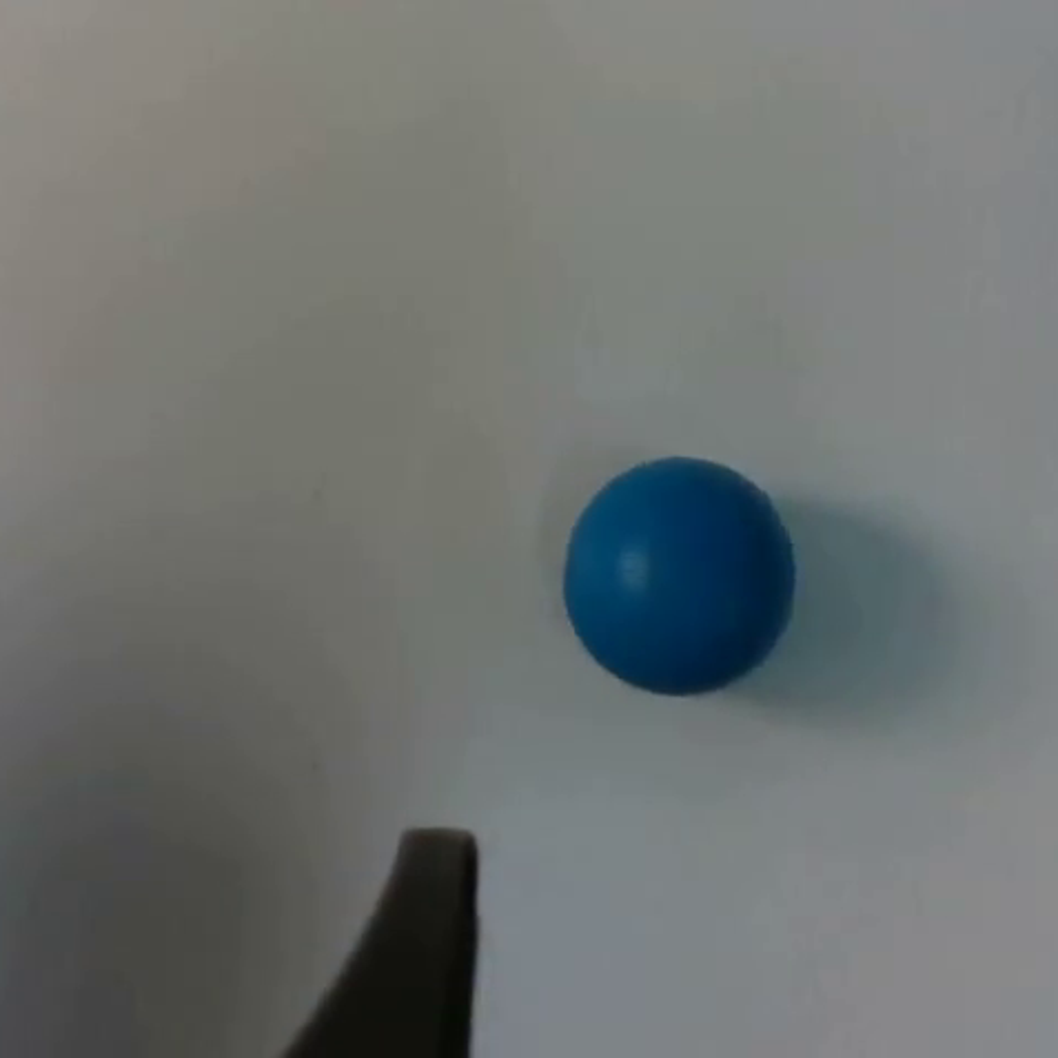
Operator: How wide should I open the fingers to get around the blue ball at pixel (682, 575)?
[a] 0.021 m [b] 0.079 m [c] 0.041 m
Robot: [c] 0.041 m
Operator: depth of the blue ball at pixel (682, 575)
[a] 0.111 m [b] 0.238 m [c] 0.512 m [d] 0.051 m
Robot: [b] 0.238 m
